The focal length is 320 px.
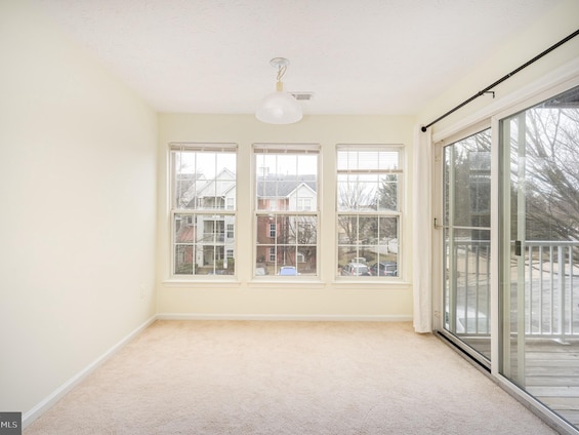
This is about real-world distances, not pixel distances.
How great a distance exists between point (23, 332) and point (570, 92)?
3537mm

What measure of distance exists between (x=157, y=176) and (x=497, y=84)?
11.5ft

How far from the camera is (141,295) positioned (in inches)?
136

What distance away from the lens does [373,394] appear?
2308mm

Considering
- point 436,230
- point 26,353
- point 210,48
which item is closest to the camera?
point 26,353

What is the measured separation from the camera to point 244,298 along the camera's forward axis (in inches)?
155

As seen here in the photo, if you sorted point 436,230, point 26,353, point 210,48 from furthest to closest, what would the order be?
point 436,230 → point 210,48 → point 26,353

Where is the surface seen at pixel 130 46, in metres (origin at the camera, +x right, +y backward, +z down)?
(-1.20, -2.37, -1.28)

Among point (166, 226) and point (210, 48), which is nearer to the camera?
point (210, 48)

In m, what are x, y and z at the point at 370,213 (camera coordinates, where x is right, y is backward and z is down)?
(1.01, -4.05, -0.05)

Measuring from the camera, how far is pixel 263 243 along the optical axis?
13.3 ft

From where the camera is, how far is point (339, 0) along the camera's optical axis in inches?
74.9

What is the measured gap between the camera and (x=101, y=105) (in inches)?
105

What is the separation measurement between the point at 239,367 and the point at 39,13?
287 centimetres

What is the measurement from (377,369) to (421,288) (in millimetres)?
1198

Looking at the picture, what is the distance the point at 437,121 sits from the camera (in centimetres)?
337

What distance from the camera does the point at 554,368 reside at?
6.93ft

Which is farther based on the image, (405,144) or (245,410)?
(405,144)

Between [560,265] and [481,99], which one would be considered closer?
[560,265]

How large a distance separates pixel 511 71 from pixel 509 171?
2.33ft

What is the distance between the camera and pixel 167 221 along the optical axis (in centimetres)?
391

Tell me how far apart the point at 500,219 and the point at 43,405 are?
342cm

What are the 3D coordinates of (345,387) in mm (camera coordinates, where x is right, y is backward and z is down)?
(415, -2389, 1259)
